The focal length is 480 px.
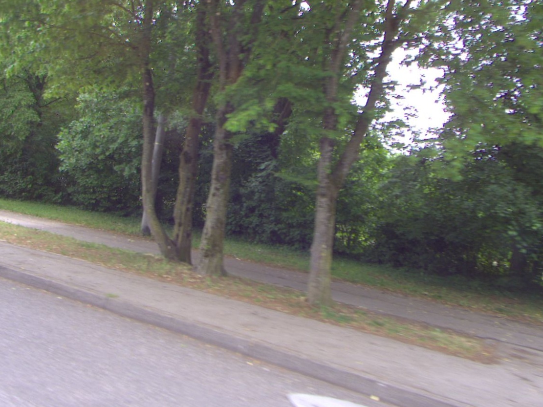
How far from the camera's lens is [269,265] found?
13480 mm

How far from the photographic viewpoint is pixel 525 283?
1335 cm

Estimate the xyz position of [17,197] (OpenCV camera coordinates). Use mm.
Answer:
(-11466, -278, 20937)

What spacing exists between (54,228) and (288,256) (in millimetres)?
7193

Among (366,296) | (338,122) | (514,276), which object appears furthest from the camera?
(514,276)

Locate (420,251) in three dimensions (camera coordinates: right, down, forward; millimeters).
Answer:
(4414, 1381, 14849)

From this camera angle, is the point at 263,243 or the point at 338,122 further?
the point at 263,243

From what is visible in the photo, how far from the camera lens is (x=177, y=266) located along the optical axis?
931cm

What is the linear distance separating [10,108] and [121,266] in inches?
528

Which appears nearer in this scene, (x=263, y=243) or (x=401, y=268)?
(x=401, y=268)

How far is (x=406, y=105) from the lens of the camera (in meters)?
9.38

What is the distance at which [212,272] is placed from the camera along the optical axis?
28.2 feet

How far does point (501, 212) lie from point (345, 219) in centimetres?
534

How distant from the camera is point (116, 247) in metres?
11.2

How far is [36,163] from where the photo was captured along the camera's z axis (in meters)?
20.6

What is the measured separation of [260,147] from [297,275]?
22.3 ft

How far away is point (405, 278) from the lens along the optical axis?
13654 millimetres

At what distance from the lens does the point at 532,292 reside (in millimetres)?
13524

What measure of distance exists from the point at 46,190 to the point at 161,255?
14067mm

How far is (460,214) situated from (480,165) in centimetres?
241

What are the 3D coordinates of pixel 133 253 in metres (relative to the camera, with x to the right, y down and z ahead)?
(-2.93, 1.02, 10.03)

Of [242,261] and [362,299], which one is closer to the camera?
[362,299]

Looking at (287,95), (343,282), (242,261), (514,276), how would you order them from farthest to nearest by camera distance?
1. (514,276)
2. (242,261)
3. (343,282)
4. (287,95)
